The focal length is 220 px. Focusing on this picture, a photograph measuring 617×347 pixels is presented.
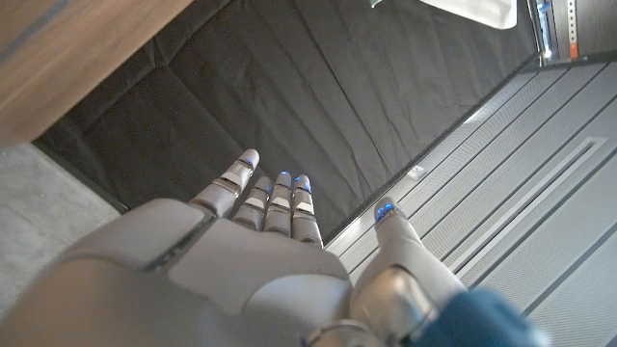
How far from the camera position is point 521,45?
0.859m

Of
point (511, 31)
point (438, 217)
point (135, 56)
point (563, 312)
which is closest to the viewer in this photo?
point (135, 56)

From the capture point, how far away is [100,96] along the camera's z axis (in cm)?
57.7

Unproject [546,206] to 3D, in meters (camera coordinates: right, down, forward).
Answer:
(1.295, 0.131, 1.194)

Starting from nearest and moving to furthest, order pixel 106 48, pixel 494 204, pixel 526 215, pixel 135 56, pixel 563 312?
pixel 106 48, pixel 135 56, pixel 563 312, pixel 526 215, pixel 494 204

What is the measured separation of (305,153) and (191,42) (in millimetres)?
436

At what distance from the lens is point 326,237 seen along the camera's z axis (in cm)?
86.6

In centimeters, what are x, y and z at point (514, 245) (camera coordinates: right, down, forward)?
(109.1, 32.0, 116.4)

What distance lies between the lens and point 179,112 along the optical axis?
2.066 ft

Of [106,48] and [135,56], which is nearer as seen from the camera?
[106,48]

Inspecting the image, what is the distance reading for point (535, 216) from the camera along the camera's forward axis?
119.1 cm

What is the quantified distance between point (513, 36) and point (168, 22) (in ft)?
3.937

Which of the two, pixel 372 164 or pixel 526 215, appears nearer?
pixel 372 164

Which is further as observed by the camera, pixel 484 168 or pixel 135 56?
pixel 484 168

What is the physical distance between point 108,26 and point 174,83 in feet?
0.587

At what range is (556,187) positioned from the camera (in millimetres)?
1218

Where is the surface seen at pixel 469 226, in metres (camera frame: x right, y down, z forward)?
(0.965, 0.253, 1.318)

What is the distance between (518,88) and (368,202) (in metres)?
2.011

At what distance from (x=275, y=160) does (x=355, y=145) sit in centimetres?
29.6

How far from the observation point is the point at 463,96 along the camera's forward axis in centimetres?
85.4

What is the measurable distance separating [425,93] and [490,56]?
0.302 meters

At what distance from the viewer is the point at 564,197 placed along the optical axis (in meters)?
1.171

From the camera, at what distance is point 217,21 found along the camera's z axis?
596 millimetres
